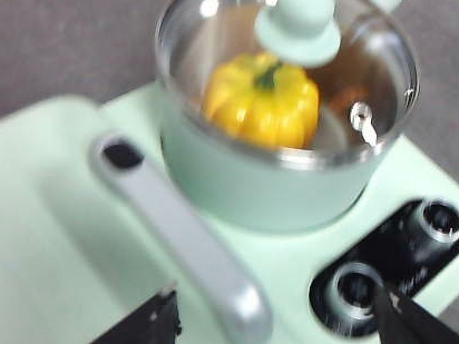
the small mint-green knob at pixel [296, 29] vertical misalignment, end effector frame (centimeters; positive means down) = -5
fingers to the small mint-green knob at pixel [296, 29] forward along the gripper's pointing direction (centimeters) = 19
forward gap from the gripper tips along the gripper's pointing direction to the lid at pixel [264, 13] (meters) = 0.21
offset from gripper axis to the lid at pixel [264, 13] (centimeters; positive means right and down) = [-1, -6]
